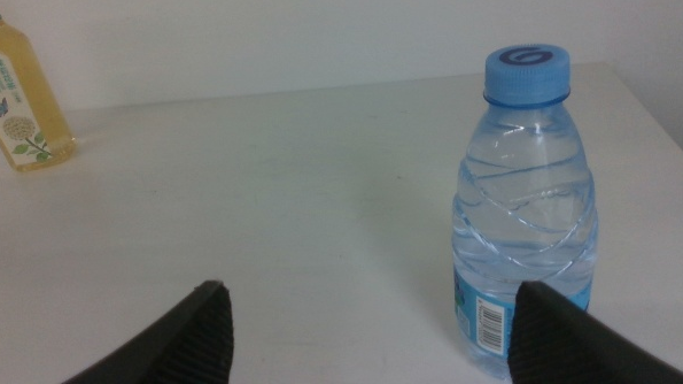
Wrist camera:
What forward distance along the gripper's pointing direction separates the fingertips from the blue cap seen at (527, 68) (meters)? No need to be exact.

0.09 meters.

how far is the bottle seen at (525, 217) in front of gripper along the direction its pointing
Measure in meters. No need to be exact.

0.09 meters.

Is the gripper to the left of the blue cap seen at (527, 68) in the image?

Yep.

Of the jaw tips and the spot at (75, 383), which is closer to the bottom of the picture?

The spot at (75, 383).

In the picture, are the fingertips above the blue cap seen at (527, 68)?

Nope.

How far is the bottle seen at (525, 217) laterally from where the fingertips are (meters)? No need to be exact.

0.06 meters to the right.

